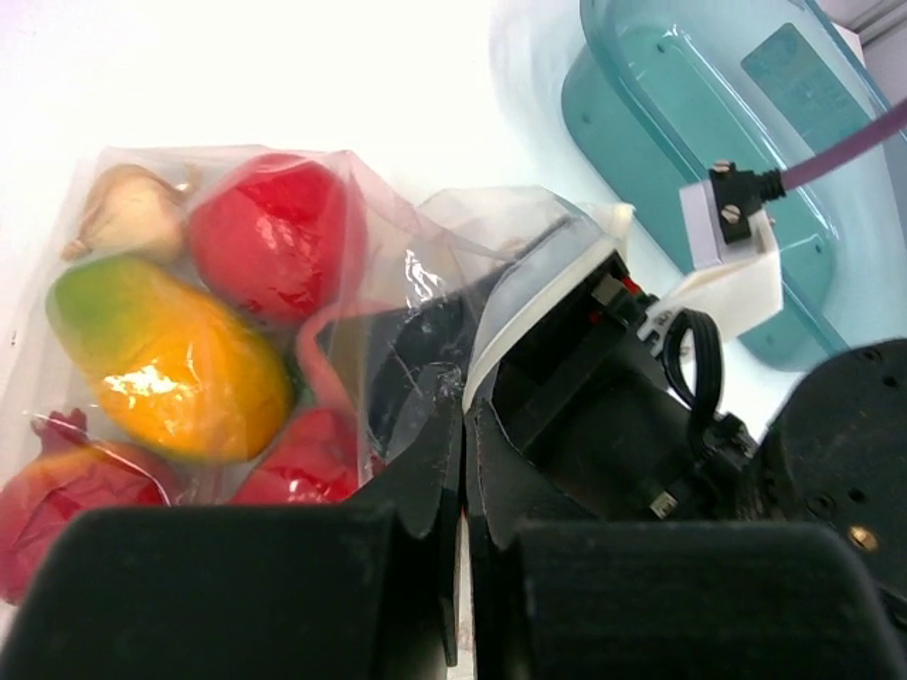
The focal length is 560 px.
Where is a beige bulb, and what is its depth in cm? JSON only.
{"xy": [135, 213], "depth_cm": 24.7}
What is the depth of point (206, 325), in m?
0.22
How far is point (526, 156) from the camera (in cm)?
38.9
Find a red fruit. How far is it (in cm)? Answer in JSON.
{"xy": [269, 234], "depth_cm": 23.6}
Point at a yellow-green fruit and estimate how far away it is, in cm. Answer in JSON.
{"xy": [170, 354], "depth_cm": 21.5}
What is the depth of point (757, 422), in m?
0.42
